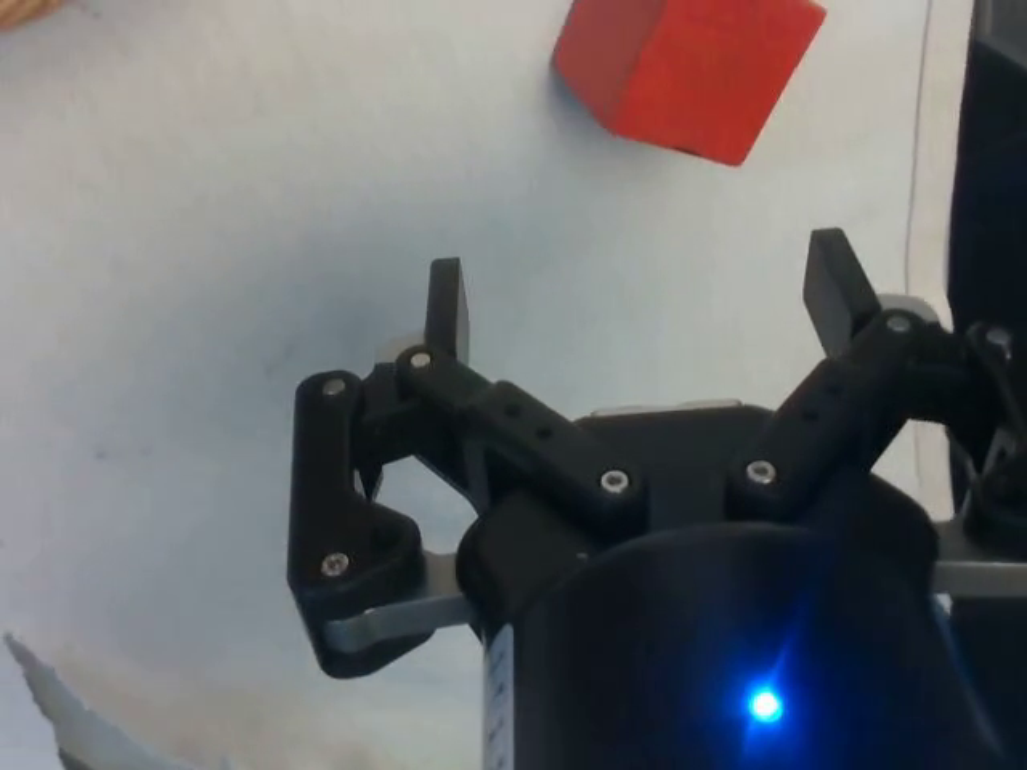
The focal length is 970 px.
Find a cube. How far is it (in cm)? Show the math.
Pixel: (690, 72)
Endpoints: (565, 83), (787, 83)
Size in the image = 787 − 565 = 222 px
Real size ≈ 6.4 cm
Depth = focal length × real size ÷ size in the image = 970 × 6.4 ÷ 222 = 28.0 cm
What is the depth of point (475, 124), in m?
0.31
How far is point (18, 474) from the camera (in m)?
0.35
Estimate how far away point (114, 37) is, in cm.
26.4
